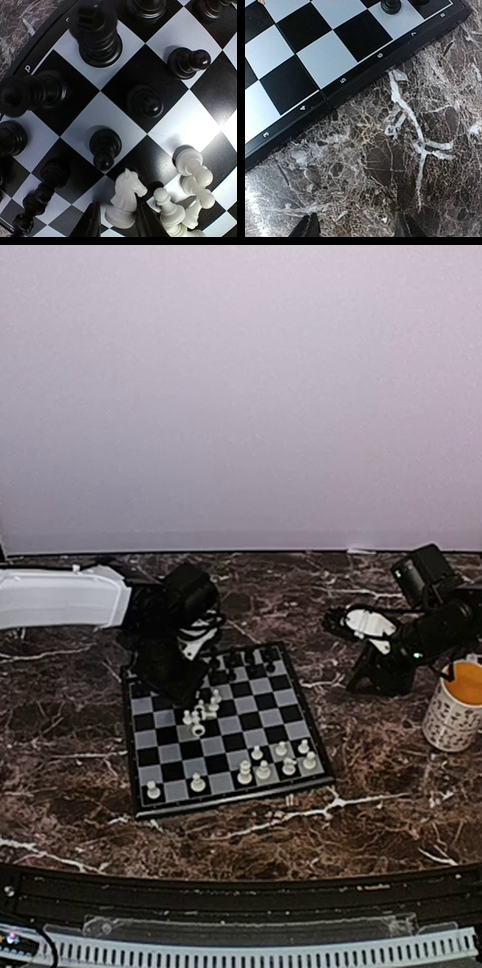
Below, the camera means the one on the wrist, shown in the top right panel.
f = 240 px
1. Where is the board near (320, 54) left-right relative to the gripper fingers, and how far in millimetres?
26 mm to the left
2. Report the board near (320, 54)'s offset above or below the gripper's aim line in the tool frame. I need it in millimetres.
47 mm up
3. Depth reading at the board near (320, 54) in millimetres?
167 mm
